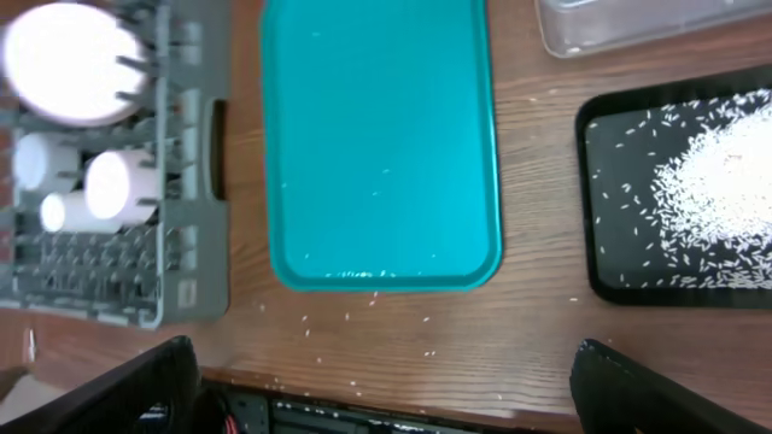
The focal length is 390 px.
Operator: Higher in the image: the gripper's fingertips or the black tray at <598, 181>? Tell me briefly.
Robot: The black tray at <598, 181> is higher in the image.
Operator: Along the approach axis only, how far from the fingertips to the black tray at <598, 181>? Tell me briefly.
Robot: Close to 286 mm.
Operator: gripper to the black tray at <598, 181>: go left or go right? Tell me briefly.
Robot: I'd say right.
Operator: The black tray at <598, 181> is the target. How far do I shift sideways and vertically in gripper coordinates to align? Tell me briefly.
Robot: It's 208 mm right and 56 mm down.
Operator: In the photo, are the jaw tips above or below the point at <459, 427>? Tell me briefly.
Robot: In the photo, the jaw tips are above the point at <459, 427>.
